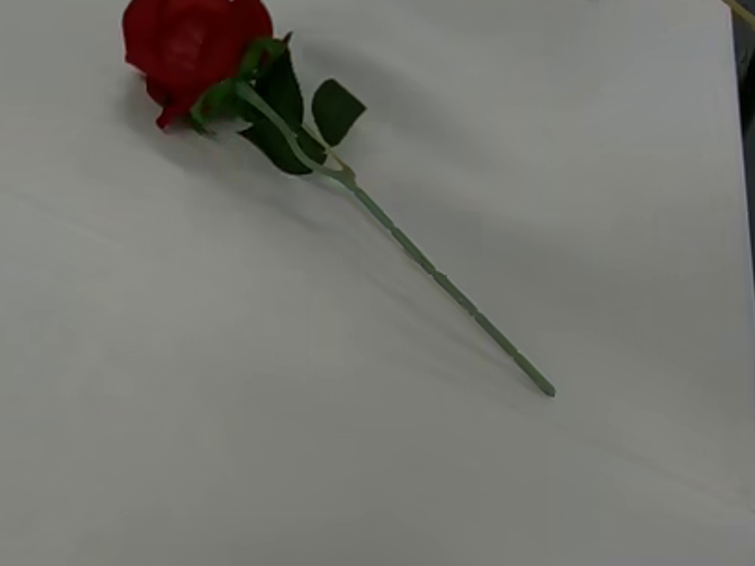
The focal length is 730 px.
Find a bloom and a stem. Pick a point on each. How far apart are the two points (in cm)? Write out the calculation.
Bloom: at (193, 36), depth ~ 38.2 cm
Stem: at (345, 175), depth ~ 41.5 cm
Difference in the image plane ~ 10.5 cm
Depth difference = 41.5 - 38.2 = 3.3 cm
Total distance = sqrt(difference in the image plane**2 + depth difference**2) = sqrt(10.5**2 + 3.3**2) = 11.0 cm
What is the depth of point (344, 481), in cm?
34.5
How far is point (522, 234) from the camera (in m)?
0.465
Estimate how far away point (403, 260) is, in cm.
42.3
